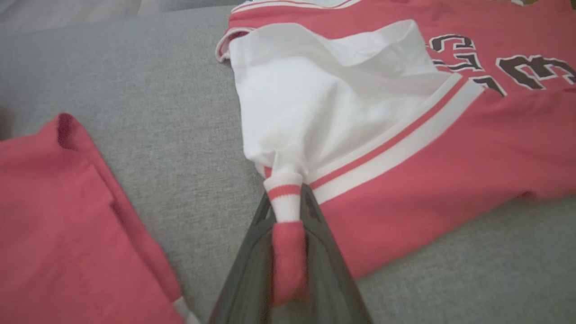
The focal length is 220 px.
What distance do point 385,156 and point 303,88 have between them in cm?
5.2

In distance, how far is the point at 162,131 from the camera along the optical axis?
0.122 metres

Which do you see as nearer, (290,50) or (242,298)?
(242,298)

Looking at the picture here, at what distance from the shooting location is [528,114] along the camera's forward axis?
0.116 m

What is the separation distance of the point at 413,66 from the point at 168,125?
0.140m

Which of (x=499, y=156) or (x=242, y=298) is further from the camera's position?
(x=499, y=156)

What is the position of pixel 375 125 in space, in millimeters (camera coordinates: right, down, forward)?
(42, -22, 106)

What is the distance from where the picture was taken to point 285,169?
0.094m

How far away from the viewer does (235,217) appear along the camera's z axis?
9.8 centimetres

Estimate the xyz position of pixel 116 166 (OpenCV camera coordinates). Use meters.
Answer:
(-0.087, -0.003, 0.109)

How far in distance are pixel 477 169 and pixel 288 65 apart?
10.6 centimetres

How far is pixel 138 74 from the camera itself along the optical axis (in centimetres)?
15.0

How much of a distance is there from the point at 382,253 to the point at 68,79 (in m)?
0.227

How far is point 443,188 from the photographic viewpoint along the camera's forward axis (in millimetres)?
95

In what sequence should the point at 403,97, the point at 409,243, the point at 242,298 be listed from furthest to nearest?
1. the point at 403,97
2. the point at 409,243
3. the point at 242,298

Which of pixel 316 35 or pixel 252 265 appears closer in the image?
pixel 252 265

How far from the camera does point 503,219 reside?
0.102 meters

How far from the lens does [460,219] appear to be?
9.7cm

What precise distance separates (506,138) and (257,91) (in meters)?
0.133

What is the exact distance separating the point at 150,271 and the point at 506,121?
17.8 centimetres

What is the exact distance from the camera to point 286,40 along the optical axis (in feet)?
0.401

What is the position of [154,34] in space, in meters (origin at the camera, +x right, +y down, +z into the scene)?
(-0.115, -0.118, 0.185)

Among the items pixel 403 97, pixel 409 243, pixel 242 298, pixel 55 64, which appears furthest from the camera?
pixel 55 64
